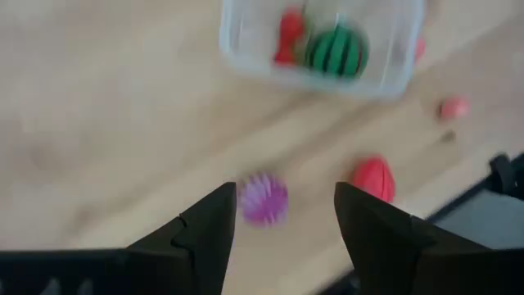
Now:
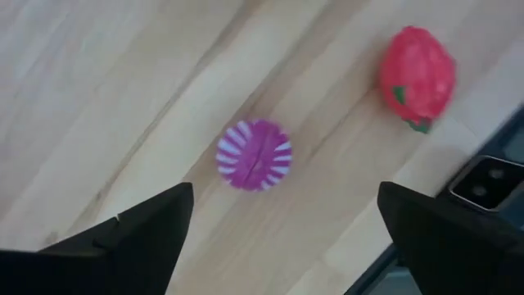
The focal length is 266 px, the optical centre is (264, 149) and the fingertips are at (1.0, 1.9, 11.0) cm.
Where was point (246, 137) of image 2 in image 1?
[266, 187]
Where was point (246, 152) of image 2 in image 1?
[263, 197]
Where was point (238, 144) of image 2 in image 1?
[260, 190]
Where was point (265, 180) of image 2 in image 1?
[267, 218]
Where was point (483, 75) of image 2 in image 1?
[412, 193]
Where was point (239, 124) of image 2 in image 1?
[264, 177]
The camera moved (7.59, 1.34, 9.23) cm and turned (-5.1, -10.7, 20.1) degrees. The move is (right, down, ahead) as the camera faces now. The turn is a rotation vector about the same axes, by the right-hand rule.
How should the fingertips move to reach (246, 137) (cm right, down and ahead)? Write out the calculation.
Same point in image 1: (266, 187)
Lens distortion: small
Without the rotation = (266, 187) rotated by (5.1, 10.7, -20.1) degrees = (324, 152)
Parallax in x = 324 − 246 = 78 px
Pixels from centre = 324 − 264 = 60 px
Depth = (focal length × move right − pixels from centre × move ahead) ÷ parallax = (266 × 7.59 − 60 × 9.23) ÷ 78 = (2018.94 − 553.8) ÷ 78 = 1465.14 ÷ 78 = 18.8 cm
Right of the camera = (x − centre x) × depth ÷ focal length = (246 − 264) × 18.8 ÷ 266 = -1.3 cm
Down from the camera = (y − centre y) × depth ÷ focal length = (137 − 149) × 18.8 ÷ 266 = -0.8 cm
From the fingertips = (right, down, depth) − fingertips = (-1.3, -0.8, 18.8) − (1.0, 1.9, 11.0) = (-2.3, -2.7, 7.8) cm
Between the fingers? no
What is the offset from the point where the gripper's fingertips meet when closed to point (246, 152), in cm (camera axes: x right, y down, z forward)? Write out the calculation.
Same point in image 1: (263, 197)
Lens distortion: small
Without the rotation = (263, 197) rotated by (5.1, 10.7, -20.1) degrees = (325, 163)
Parallax in x = 325 − 246 = 79 px
Pixels from centre = 325 − 264 = 61 px
Depth = (focal length × move right − pixels from centre × move ahead) ÷ parallax = (266 × 7.59 − 61 × 9.23) ÷ 79 = (2018.94 − 563.03) ÷ 79 = 1455.91 ÷ 79 = 18.4 cm
Right of the camera = (x − centre x) × depth ÷ focal length = (246 − 264) × 18.4 ÷ 266 = -1.2 cm
Down from the camera = (y − centre y) × depth ÷ focal length = (152 − 149) × 18.4 ÷ 266 = 0.2 cm
From the fingertips = (right, down, depth) − fingertips = (-1.2, 0.2, 18.4) − (1.0, 1.9, 11.0) = (-2.2, -1.7, 7.4) cm
Between the fingers? no
